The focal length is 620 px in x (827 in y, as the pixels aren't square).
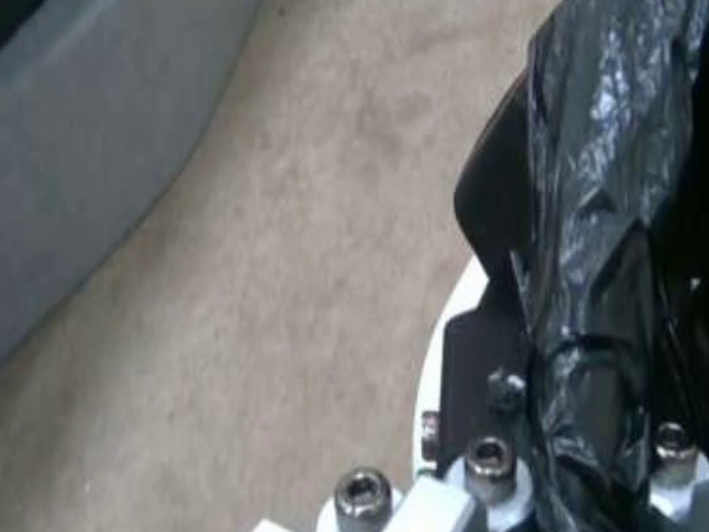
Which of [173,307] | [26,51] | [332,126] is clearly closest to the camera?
[26,51]

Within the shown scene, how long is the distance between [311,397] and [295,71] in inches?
13.84

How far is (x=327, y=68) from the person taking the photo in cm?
77.4

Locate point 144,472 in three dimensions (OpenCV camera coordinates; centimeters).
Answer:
(-17.1, 13.0, 53.2)

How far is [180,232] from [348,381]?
9.06 inches

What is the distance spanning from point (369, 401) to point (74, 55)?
32.7 cm

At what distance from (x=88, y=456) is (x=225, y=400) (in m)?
0.115

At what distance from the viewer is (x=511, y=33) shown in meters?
0.767

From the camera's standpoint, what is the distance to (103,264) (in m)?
0.653

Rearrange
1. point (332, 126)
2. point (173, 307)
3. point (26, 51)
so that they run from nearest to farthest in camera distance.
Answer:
point (26, 51) < point (173, 307) < point (332, 126)

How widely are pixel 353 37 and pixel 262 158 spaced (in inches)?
7.46

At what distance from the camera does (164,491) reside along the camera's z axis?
0.521 metres

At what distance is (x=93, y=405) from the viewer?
1.874 ft

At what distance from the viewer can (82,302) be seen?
0.632 meters

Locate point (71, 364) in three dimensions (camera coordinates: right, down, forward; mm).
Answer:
(-252, 69, 596)

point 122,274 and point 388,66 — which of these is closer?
point 122,274

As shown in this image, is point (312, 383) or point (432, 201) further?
point (432, 201)

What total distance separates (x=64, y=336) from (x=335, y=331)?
25.4 cm

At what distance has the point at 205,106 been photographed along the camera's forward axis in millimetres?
728

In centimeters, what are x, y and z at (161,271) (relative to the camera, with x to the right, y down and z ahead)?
(-18.6, 0.6, 63.8)

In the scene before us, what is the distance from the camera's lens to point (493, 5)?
0.804m

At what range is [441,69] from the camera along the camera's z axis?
74.8cm

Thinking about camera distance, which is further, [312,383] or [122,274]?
[122,274]
